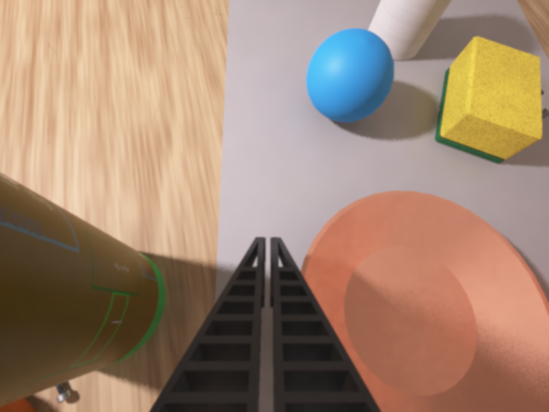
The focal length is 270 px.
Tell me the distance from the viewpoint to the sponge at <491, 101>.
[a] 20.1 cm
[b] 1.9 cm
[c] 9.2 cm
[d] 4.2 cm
[a] 20.1 cm
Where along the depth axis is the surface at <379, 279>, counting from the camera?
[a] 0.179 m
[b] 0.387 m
[a] 0.179 m
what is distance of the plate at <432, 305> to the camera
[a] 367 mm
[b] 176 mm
[b] 176 mm
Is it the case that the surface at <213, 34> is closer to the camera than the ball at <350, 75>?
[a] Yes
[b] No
[b] No
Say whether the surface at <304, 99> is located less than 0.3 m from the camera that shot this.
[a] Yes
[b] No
[a] Yes
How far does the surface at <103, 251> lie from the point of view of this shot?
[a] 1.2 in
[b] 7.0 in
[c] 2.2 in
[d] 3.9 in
[d] 3.9 in
